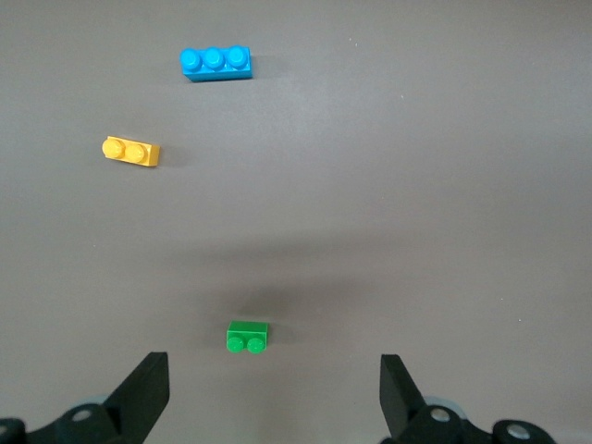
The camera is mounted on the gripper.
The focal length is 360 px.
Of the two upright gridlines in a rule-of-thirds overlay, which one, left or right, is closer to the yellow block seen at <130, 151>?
left

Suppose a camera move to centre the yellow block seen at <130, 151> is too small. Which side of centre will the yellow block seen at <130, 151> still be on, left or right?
left

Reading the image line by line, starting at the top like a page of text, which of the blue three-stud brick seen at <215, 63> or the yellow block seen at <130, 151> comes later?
the yellow block

